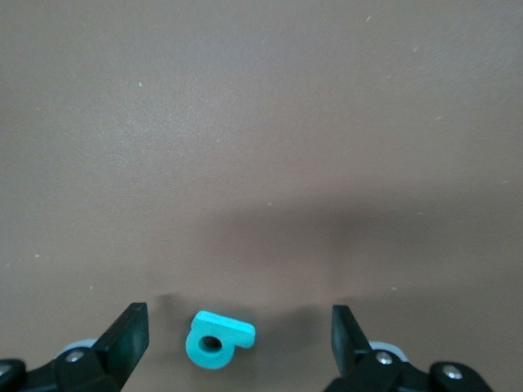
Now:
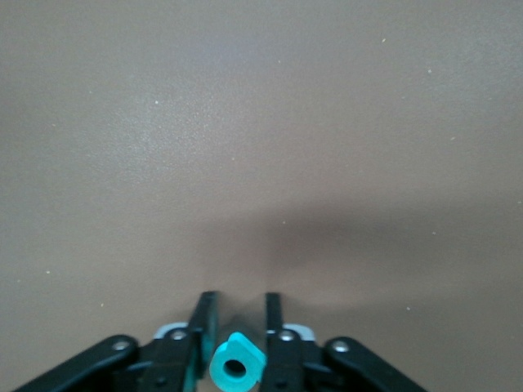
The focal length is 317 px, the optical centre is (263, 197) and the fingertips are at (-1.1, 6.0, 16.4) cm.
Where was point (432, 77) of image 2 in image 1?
[418, 55]
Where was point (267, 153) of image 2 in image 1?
[252, 135]
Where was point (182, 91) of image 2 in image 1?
[166, 72]
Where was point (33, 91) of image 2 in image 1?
[17, 75]
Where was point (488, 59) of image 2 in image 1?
[475, 36]
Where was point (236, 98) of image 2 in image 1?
[220, 79]
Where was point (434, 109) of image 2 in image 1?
[420, 88]
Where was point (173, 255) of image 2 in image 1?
[161, 238]
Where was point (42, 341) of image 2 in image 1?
[33, 324]
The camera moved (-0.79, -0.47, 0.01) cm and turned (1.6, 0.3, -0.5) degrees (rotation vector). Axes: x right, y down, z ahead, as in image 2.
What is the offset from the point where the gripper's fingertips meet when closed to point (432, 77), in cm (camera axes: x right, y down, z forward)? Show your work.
Match in image 1: (418, 55)
Lens distortion: small
With the camera's turn undone = (418, 55) rotated by (-1.6, -0.3, 0.5) degrees = (415, 67)
Disparity in x = 415 − 432 = -17 px
Pixels from centre = 415 − 263 = 152 px
Depth = (focal length × move right − pixels from centre × move ahead) ÷ disparity = (317 × (-0.79) − 152 × 0.01) ÷ (-17) = (-250.43 − 1.52) ÷ (-17) = -251.95 ÷ (-17) = 14.8 cm
Right of the camera = (x − centre x) × depth ÷ focal length = (432 − 263) × 14.8 ÷ 317 = 7.9 cm
Down from the camera = (y − centre y) × depth ÷ focal length = (77 − 197) × 14.8 ÷ 317 = -5.6 cm
Offset = (right, down, depth) − fingertips = (7.9, -5.6, 14.8) − (-1.1, 6.0, 16.4) = (9.0, -11.6, -1.6) cm
If I closed now, would that point be between the fingertips? no
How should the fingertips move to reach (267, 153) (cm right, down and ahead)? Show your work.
Match in image 1: (252, 135)
Lens distortion: small
With the camera's turn undone = (252, 135) rotated by (-1.6, -0.3, 0.5) degrees = (251, 144)
Disparity in x = 251 − 267 = -16 px
Pixels from centre = 251 − 263 = -12 px
Depth = (focal length × move right − pixels from centre × move ahead) ÷ disparity = (317 × (-0.79) − (-12) × 0.01) ÷ (-16) = (-250.43 − (-0.12)) ÷ (-16) = -250.31 ÷ (-16) = 15.6 cm
Right of the camera = (x − centre x) × depth ÷ focal length = (267 − 263) × 15.6 ÷ 317 = 0.2 cm
Down from the camera = (y − centre y) × depth ÷ focal length = (153 − 197) × 15.6 ÷ 317 = -2.2 cm
Offset = (right, down, depth) − fingertips = (0.2, -2.2, 15.6) − (-1.1, 6.0, 16.4) = (1.3, -8.2, -0.8) cm
If I closed now, would that point be between the fingertips? no
